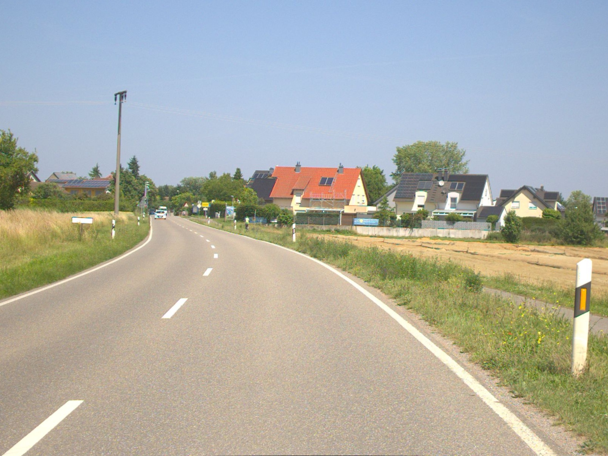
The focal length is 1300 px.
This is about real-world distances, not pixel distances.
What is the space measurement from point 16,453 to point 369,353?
6.12 m

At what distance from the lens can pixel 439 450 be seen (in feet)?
27.2

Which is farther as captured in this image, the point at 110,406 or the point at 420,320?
the point at 420,320

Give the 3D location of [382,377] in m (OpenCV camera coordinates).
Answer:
(0.72, 1.35, 11.86)

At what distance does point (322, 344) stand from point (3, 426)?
607 cm

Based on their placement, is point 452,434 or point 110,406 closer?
point 452,434

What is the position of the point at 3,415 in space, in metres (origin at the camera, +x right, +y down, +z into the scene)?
(-2.26, 1.40, 9.81)

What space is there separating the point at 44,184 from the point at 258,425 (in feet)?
228

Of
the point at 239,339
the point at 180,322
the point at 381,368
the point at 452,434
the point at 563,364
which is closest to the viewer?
the point at 452,434

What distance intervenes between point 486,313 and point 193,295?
6333 mm

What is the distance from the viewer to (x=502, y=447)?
848 cm

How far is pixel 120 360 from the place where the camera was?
13284mm

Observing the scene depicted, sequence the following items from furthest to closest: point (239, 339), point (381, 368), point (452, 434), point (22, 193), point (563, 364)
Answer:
point (22, 193)
point (239, 339)
point (381, 368)
point (563, 364)
point (452, 434)

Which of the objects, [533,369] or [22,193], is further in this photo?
[22,193]

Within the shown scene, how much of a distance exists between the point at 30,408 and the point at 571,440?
13.7 ft

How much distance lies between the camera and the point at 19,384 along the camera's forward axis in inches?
453

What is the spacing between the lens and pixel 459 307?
18.8 metres

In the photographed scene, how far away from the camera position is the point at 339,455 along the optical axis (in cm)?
812

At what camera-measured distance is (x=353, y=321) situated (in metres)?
17.8

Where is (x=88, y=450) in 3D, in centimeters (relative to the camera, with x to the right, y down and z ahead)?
(-138, 142, 837)

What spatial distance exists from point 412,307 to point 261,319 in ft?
10.2

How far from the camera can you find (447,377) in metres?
11.8

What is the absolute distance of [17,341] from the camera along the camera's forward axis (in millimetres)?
15336
